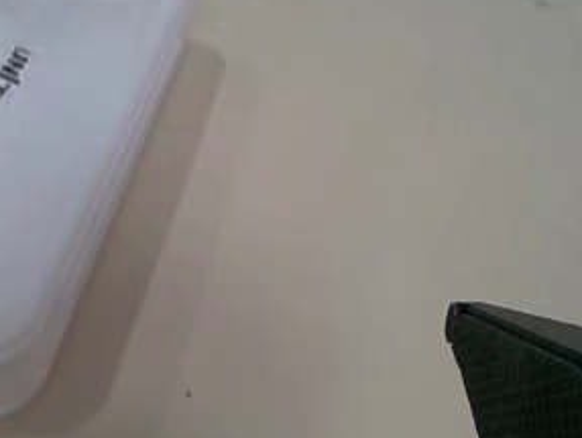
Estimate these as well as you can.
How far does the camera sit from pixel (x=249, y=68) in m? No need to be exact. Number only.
0.30
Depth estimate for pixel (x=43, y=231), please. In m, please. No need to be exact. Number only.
0.19
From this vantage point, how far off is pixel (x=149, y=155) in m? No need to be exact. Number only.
0.26
